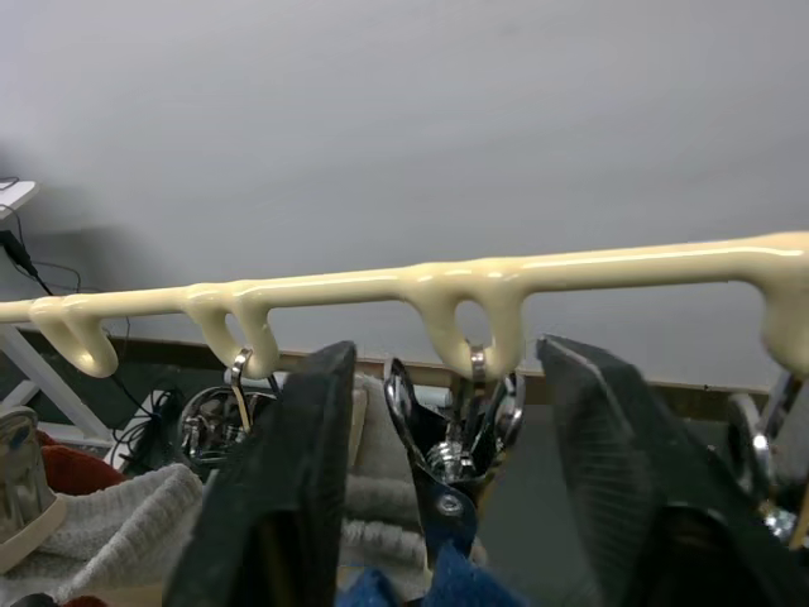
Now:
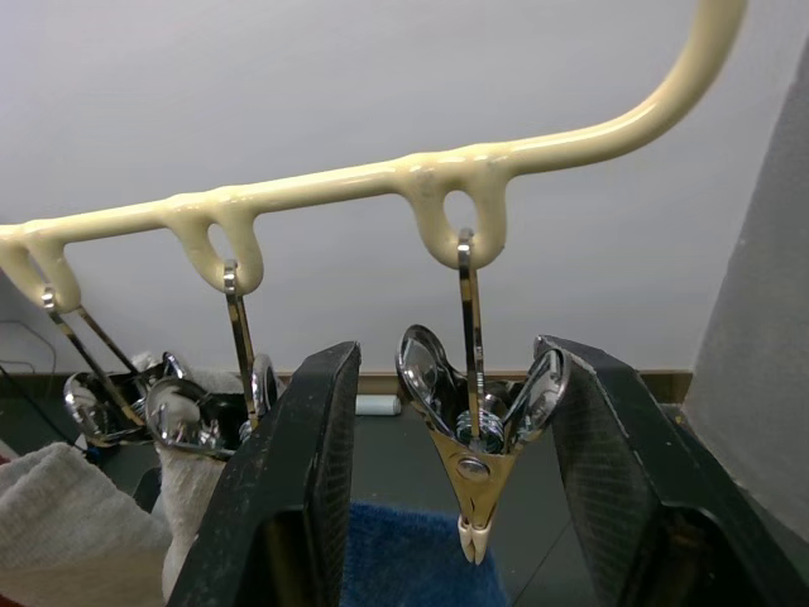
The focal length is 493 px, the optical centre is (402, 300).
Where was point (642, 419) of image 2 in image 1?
on the gripper
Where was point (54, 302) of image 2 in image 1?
moved
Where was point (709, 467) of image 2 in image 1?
on the gripper
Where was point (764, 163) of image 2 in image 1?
out of view
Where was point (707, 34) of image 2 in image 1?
moved
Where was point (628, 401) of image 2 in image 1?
on the gripper
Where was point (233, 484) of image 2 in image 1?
on the gripper
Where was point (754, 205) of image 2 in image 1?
out of view
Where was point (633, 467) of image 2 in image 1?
on the gripper
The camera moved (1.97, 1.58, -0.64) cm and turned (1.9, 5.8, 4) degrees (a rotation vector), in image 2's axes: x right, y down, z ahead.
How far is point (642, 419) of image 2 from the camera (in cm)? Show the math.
Match in image 1: it moves with the camera, so can't triangulate
Depth ≈ 6.9 cm
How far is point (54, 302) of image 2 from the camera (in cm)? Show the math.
Match in image 1: it moved, so can't triangulate
Depth ≈ 13.7 cm
